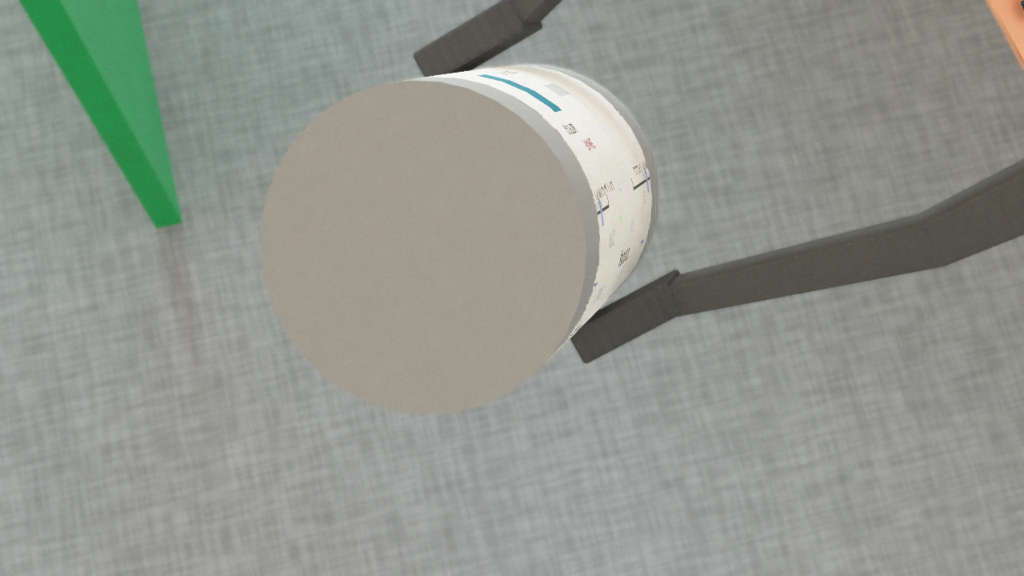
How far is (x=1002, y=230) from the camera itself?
1.146 ft

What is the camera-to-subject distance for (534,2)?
364mm

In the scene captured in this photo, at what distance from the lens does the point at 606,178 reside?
337 mm

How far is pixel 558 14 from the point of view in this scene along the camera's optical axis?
1.328 m

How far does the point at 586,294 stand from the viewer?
0.316 metres

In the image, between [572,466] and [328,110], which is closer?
[328,110]

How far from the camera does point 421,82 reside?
30.8cm

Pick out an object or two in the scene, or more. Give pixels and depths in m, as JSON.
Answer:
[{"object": "bottle", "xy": [455, 230], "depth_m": 0.311}]

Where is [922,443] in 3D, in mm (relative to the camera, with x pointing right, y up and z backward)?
(294, -111, -1228)

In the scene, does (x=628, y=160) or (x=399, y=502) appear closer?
(x=628, y=160)

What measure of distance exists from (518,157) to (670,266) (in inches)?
38.09

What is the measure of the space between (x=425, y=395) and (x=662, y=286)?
7.2 cm

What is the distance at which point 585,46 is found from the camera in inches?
51.95

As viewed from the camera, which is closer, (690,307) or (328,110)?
(328,110)

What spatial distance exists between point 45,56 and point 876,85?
63.7 cm

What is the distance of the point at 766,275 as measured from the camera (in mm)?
362

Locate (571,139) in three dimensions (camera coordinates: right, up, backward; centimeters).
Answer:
(1.1, 2.8, -32.5)

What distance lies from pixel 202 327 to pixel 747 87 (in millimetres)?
449
